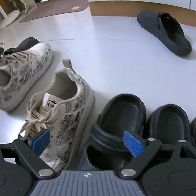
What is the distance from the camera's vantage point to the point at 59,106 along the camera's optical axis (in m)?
0.236

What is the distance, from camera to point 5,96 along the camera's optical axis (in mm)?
317

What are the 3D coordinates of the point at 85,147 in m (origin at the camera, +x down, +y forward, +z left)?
(0.083, 0.222, 0.020)

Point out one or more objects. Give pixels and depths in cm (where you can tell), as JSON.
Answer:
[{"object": "clog", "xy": [28, 42]}, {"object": "dark slipper", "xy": [165, 30], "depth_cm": 38.8}, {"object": "matching sneaker", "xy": [66, 106], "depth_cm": 24.4}]

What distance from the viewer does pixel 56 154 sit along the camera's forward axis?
0.237 metres

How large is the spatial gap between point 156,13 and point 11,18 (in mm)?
1143

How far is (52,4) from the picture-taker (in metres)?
0.891

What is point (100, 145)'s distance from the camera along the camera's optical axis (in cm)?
21.0

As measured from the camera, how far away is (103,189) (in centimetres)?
4.6

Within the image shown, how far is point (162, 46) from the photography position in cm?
40.4

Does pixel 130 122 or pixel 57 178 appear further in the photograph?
pixel 130 122

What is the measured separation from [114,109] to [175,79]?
0.630 feet

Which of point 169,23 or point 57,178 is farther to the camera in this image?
point 169,23

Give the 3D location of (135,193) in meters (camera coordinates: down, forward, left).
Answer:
(0.036, 0.044, -0.015)

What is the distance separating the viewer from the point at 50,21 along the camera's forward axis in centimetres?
68.4

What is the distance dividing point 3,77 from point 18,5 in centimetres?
114.1

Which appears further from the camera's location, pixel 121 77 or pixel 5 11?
pixel 5 11

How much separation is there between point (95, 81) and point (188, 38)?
42.1 cm
